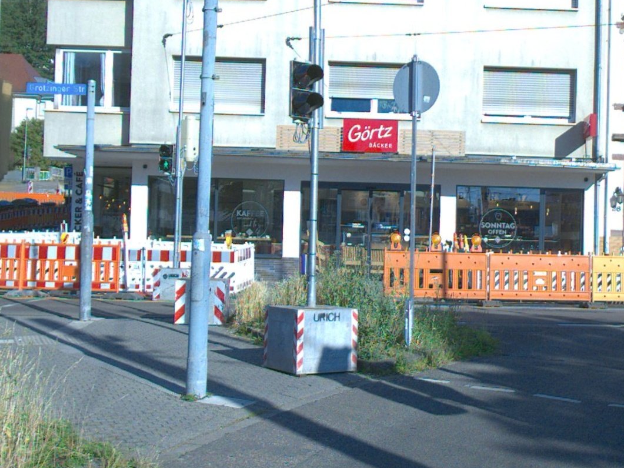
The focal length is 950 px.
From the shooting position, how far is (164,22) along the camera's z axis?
2614cm

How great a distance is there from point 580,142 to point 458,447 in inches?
781

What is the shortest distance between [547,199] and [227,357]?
20986 mm

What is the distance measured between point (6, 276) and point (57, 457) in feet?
61.4

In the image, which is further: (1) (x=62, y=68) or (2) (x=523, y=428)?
(1) (x=62, y=68)

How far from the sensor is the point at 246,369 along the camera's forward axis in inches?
386

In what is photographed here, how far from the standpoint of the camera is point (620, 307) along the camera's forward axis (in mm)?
18662

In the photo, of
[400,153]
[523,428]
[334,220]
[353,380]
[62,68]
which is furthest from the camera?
[334,220]

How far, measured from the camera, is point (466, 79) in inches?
999

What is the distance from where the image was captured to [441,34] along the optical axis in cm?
2546

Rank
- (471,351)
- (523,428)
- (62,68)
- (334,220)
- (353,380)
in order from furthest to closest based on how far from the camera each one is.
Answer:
(334,220) > (62,68) > (471,351) > (353,380) > (523,428)

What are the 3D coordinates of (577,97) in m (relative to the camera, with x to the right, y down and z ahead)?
(7.19, -3.54, 25.18)

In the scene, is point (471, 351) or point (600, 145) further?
point (600, 145)

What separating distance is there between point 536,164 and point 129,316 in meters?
12.6

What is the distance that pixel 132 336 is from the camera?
489 inches

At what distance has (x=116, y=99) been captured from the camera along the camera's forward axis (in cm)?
3046

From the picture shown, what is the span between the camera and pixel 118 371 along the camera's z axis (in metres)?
9.48

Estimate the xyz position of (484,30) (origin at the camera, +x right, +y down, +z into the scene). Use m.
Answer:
(4.66, -5.26, 25.36)

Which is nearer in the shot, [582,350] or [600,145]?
[582,350]

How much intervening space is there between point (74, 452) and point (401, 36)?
21.1m

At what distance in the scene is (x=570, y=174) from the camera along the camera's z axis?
82.6 ft

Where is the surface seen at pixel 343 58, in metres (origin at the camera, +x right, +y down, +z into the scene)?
(0.85, -4.53, 25.70)

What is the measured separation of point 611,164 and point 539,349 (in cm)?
1361
